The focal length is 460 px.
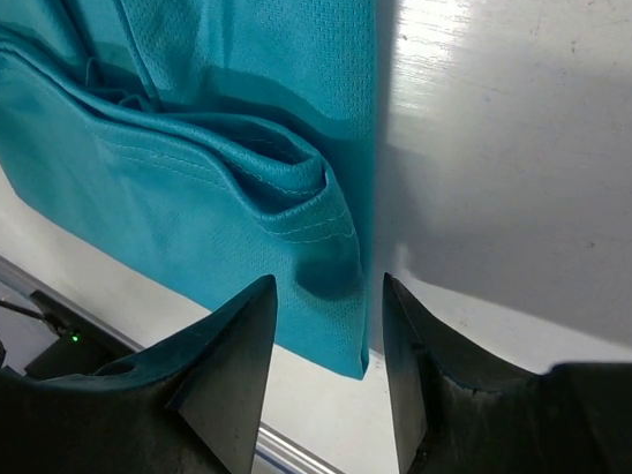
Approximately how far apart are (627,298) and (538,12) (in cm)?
7.5

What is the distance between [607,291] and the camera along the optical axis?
113mm

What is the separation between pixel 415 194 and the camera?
13.0cm

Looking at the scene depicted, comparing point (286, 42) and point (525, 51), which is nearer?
point (525, 51)

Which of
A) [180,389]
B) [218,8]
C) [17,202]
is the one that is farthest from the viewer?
[17,202]

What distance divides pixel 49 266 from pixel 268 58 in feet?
1.380

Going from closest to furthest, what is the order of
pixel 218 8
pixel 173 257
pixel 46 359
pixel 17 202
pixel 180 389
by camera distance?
1. pixel 180 389
2. pixel 218 8
3. pixel 173 257
4. pixel 17 202
5. pixel 46 359

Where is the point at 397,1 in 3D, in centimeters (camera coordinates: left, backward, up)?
(-1.8, -9.8, 5.2)

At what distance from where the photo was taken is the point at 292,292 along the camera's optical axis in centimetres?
16.5

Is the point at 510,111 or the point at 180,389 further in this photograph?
the point at 510,111

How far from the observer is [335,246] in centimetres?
13.3

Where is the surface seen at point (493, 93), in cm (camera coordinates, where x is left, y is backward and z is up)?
(-4.0, -9.9, 3.2)

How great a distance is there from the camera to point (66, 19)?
16.1 centimetres

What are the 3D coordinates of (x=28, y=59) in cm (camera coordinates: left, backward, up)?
(11.0, -17.8, 6.8)

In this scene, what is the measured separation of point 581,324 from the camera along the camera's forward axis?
0.410 ft

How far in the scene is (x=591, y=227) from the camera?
105mm

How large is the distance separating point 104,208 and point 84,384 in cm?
17.4

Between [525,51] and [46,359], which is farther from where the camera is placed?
[46,359]

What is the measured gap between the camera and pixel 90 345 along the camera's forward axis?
0.493 m

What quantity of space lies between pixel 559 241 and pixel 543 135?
30 mm

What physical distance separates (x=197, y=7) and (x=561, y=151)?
10.1 cm

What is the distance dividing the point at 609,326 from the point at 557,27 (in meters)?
0.083

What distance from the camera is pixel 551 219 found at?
4.32 inches
